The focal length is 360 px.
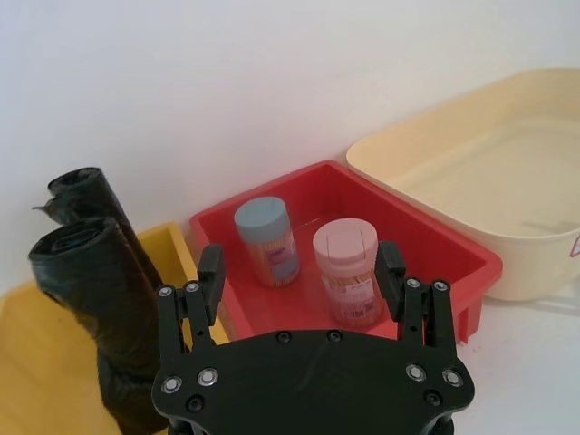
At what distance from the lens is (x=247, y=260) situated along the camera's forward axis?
0.40 metres

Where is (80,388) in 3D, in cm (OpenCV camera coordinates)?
(-18.7, 15.3, 31.6)

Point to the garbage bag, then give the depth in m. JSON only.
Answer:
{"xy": [91, 294], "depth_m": 0.202}

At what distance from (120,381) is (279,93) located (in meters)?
0.30

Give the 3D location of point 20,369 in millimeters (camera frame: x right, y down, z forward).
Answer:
(-235, 132, 309)

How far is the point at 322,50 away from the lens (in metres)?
0.38

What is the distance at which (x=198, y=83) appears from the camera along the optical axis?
34.1 centimetres

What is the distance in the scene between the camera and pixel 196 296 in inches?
5.87

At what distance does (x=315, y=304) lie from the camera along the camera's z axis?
1.102 feet

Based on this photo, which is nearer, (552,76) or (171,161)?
(171,161)

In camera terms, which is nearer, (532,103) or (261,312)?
(261,312)

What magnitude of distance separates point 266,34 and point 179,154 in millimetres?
147

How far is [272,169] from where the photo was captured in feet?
1.35

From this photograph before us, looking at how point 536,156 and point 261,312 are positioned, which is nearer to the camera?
point 261,312

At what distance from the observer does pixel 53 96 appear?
0.961 feet

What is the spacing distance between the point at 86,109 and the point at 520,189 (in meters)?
0.46

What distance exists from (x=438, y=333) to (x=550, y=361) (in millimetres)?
182

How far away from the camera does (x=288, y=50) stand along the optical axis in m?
0.37
